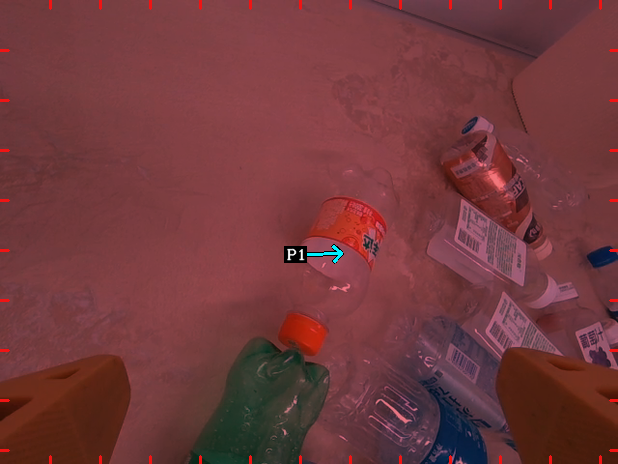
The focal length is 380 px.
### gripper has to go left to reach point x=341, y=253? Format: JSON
{"estimate": false}

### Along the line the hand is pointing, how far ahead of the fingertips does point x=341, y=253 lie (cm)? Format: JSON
{"estimate_cm": 16.7}

